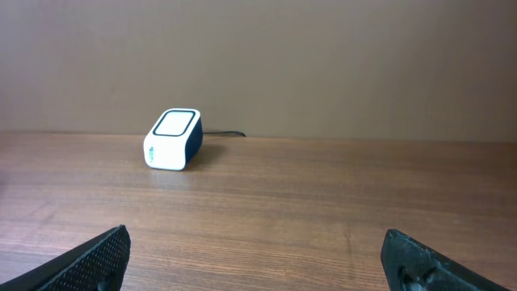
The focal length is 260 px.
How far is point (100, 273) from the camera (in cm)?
7.8
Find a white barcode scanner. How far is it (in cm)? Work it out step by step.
Position in the image: (173, 141)
Edges: (145, 139), (202, 139)
Span in pixels = 202 - 145 = 57 px
Actual span ≈ 11.3 cm
Distance from the camera = focal length × actual span / span in pixels = 260 × 11.3 / 57 = 51.5 cm
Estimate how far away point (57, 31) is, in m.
0.59
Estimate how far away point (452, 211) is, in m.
0.37
